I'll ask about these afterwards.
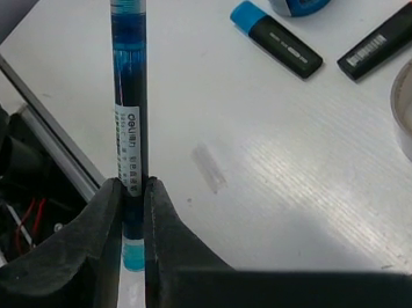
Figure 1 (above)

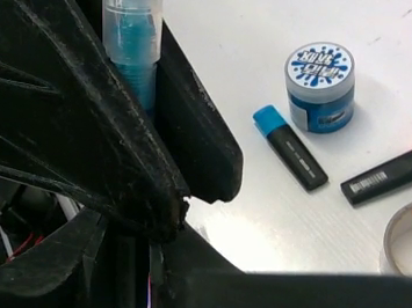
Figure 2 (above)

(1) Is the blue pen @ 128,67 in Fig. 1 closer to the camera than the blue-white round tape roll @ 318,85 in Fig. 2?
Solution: yep
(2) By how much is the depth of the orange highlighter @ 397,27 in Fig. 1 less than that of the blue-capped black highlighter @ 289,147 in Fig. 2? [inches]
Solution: 3.8 inches
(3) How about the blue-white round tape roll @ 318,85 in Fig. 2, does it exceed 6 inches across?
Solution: nope
